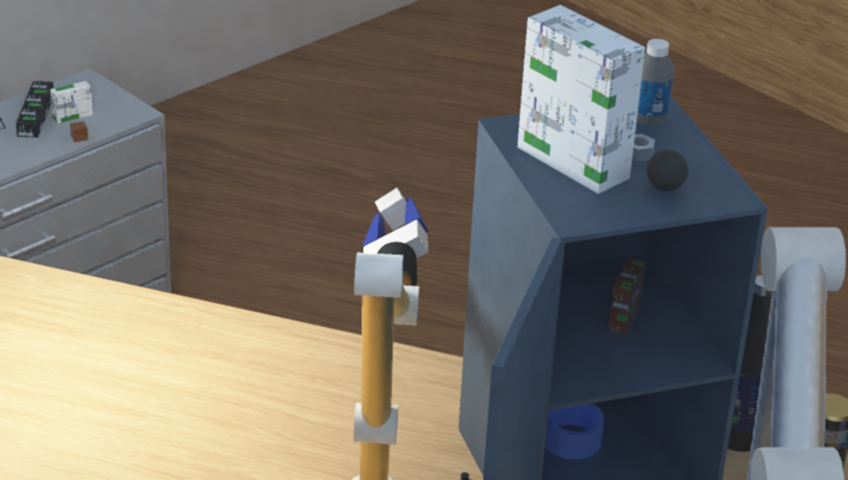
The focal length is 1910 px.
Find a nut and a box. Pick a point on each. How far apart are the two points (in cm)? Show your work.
Nut: at (642, 148), depth: about 263.4 cm
Box: at (580, 97), depth: about 252.7 cm
Gap across the image: about 11.3 cm
Depth gap = 263.4 - 252.7 = 10.7 cm
Total distance = sqrt(gap across the image^2 + depth gap^2) = sqrt(11.3^2 + 10.7^2) = 15.6 cm
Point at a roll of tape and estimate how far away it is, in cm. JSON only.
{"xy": [571, 439], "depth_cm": 294.8}
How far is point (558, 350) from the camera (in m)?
2.737
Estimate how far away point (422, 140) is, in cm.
524.7
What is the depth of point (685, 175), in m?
2.557
